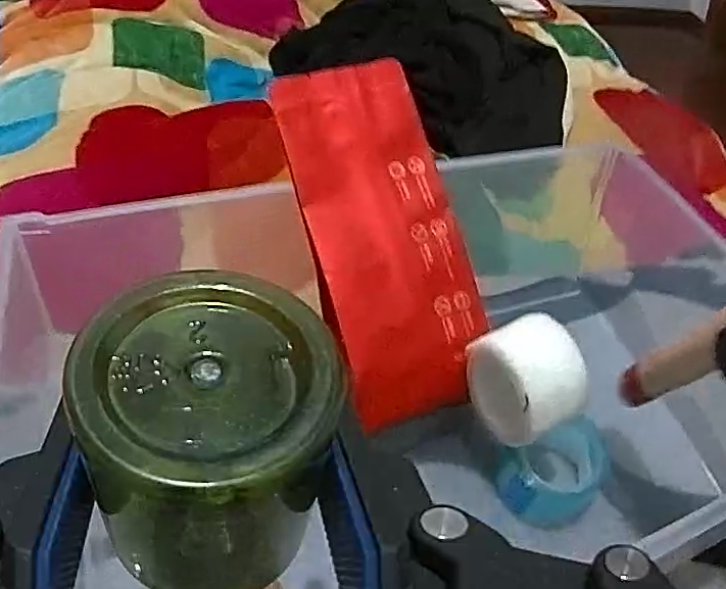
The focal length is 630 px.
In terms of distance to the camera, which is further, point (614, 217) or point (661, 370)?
point (614, 217)

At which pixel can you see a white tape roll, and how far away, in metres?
(527, 378), 0.185 metres

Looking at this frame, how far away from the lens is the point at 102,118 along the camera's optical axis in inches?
18.20

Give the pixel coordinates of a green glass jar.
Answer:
[201,435]

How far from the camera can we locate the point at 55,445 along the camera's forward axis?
87 millimetres

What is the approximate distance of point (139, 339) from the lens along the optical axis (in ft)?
0.305

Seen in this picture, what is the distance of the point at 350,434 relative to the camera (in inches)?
3.93

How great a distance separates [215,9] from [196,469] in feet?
2.168

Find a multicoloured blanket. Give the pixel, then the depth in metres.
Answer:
(207, 14), 0.625 metres

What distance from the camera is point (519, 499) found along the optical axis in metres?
0.204

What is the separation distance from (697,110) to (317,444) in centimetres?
200.4

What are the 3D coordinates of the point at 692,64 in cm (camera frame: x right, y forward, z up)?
(123.0, 192.4, 76.1)

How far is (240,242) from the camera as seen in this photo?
8.65 inches

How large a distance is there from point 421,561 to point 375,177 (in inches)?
6.22

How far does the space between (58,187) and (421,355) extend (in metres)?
0.292

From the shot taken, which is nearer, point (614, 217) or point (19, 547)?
point (19, 547)

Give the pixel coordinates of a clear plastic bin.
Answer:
(44, 301)

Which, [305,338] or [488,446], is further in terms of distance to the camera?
[488,446]

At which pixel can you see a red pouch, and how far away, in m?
(375, 239), 0.212 m

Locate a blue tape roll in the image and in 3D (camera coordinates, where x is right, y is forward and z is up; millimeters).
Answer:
(555, 474), at (71, 212, -64)

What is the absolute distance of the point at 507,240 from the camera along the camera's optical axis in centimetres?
26.8

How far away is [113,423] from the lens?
0.271ft

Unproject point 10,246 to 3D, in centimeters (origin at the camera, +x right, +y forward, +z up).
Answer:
(-11.0, 17.5, 1.4)
